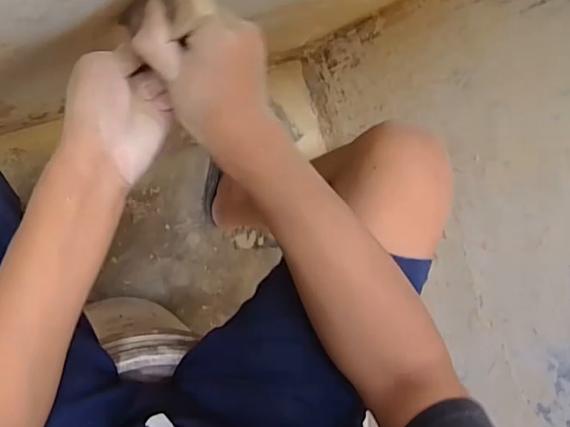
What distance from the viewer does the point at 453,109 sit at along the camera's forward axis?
0.638 m

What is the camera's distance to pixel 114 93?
1.038ft

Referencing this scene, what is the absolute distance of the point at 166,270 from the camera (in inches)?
35.17

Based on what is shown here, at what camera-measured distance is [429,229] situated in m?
0.444

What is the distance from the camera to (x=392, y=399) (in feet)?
1.272

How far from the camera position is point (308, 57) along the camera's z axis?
0.902m

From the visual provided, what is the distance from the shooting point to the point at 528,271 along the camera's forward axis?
0.592 meters

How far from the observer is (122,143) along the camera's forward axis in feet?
1.069
